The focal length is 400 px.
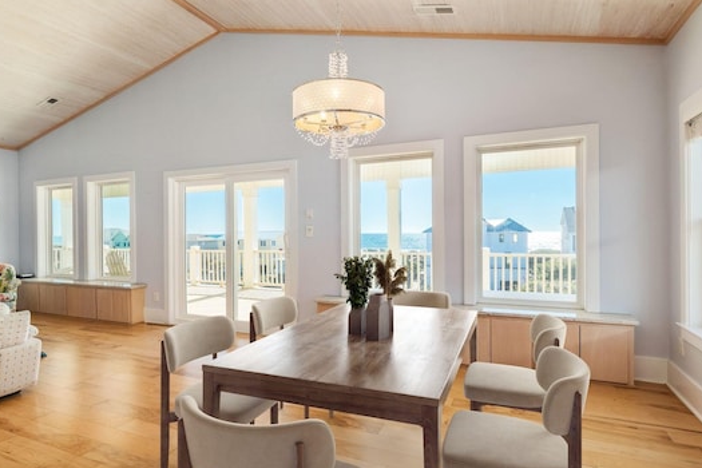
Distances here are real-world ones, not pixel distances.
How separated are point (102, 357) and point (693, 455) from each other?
4718 mm

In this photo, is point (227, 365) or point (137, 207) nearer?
point (227, 365)

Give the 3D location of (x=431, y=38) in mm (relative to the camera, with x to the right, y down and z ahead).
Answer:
(784, -1919, 3930)

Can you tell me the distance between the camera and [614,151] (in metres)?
3.37

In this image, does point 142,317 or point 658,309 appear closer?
point 658,309

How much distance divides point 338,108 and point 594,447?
2396mm

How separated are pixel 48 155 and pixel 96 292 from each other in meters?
2.57

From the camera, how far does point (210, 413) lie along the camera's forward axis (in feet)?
4.94

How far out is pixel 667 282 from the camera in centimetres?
326

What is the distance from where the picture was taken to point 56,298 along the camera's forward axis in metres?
5.99

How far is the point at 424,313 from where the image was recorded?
2502mm

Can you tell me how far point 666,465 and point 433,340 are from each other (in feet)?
4.87

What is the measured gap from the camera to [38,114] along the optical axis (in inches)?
230

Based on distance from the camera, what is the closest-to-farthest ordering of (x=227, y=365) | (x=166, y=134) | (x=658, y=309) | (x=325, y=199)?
1. (x=227, y=365)
2. (x=658, y=309)
3. (x=325, y=199)
4. (x=166, y=134)

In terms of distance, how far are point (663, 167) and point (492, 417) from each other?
109 inches

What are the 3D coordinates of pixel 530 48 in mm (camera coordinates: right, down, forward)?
(1608, -1663, 3615)

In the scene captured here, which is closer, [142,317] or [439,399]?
[439,399]

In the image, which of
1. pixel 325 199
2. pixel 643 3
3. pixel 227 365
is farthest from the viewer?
pixel 325 199

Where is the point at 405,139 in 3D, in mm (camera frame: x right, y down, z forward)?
(553, -953, 4057)

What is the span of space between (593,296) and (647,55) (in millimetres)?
2013

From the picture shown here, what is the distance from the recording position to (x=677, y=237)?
3.07m

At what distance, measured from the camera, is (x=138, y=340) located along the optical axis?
4626 millimetres

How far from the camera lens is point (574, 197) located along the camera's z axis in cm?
363
